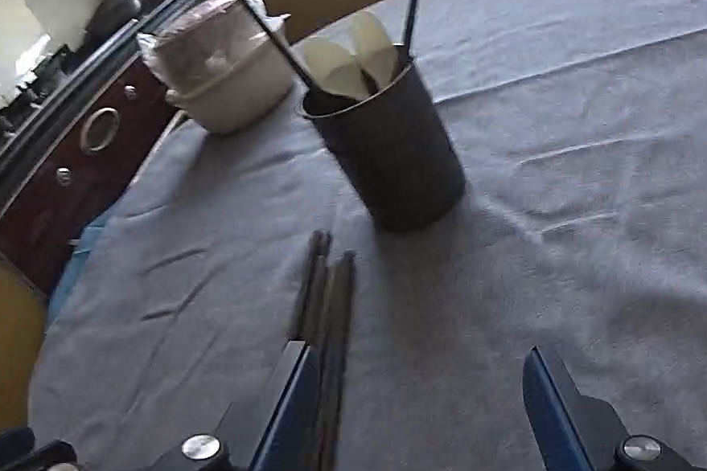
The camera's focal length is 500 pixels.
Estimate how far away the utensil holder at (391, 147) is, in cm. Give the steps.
Physical size ≈ 6.9 cm
Opposite edges: (344, 171), (441, 120)
Size in the image = sqrt((441 - 344)^2 + (171 - 120)^2) = 110 px
Distance = focal length * physical size / size in the image = 500 * 6.9 / 110 = 31.4 cm
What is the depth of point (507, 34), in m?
0.492
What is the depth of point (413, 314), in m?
0.287
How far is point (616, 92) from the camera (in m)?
0.352
